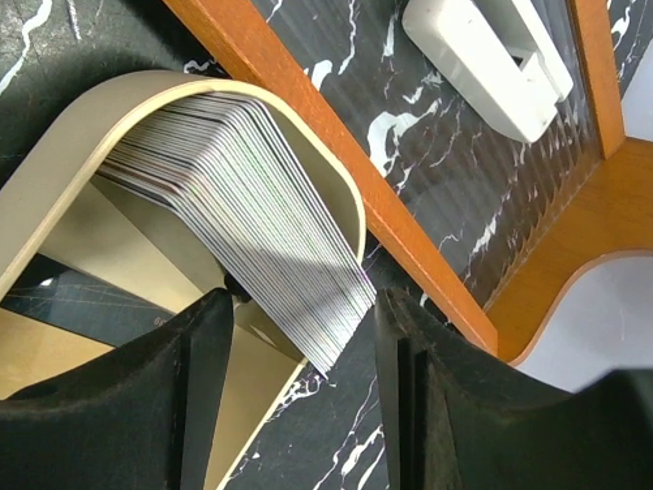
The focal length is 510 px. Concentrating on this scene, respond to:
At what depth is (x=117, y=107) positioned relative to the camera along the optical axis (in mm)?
121

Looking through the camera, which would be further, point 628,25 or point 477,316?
point 628,25

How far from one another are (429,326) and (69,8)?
123 mm

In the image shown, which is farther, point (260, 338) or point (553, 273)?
point (553, 273)

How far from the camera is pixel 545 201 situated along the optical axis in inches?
14.27

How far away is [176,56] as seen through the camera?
15.7cm

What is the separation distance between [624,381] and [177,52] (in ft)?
0.509

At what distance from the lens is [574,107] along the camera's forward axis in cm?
33.3

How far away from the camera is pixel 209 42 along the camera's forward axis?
0.142 metres

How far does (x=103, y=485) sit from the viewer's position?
0.061 metres

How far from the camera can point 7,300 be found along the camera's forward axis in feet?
0.472

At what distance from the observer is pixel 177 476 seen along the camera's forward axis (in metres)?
0.091

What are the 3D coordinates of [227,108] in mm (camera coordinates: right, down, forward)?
(-23, -31, 118)

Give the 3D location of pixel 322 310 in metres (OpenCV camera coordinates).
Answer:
(-0.001, 0.020, 0.159)

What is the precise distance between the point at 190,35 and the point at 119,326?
0.097 metres

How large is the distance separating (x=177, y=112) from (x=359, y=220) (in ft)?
0.247

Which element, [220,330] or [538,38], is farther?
[538,38]

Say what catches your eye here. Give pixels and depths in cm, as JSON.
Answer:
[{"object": "credit cards", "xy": [239, 207], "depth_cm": 12.6}]
